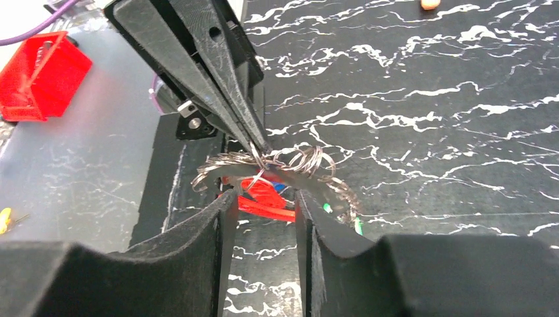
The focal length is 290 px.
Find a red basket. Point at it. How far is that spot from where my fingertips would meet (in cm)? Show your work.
Where the fingertips would meet: pixel (264, 195), depth ≈ 14.9 cm
Red basket: pixel (40, 76), depth ≈ 52.2 cm
Ahead = object depth − fingertip depth = 52.2 − 14.9 = 37.3 cm
Right of the fingertips ≈ -43.5 cm
Down from the fingertips ≈ -17.5 cm
Total distance = √(ahead² + right² + down²) = √(37.3² + (-43.5)² + (-17.5)²) = 59.9 cm
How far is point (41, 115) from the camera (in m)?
0.530
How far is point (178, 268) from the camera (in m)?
0.060
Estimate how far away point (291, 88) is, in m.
0.434
